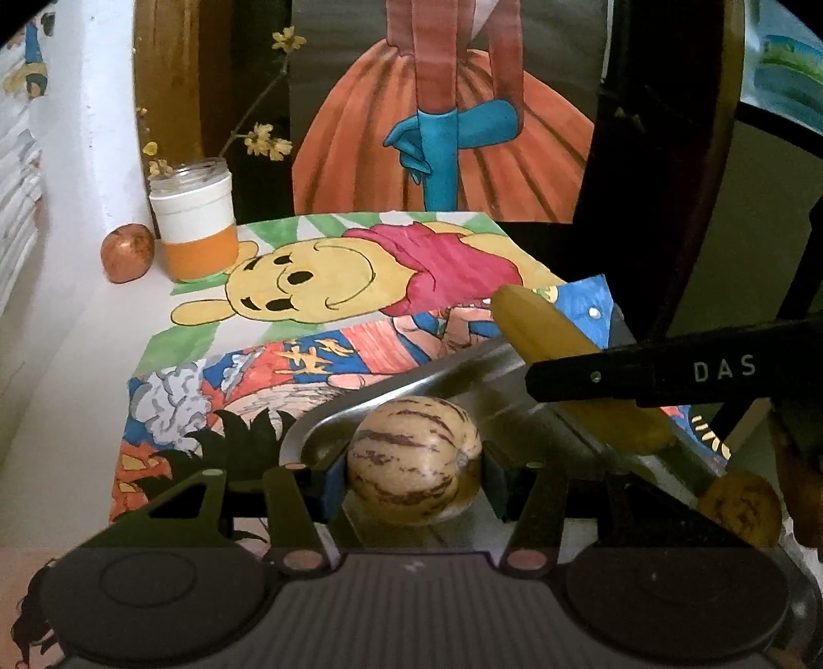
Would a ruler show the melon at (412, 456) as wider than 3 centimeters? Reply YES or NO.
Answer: YES
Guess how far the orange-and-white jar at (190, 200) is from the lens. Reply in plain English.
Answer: Close to 27.5 centimeters.
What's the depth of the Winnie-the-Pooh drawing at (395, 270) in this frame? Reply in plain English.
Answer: 35.1 centimeters or so.
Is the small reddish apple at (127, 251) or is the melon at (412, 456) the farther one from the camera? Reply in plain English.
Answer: the small reddish apple
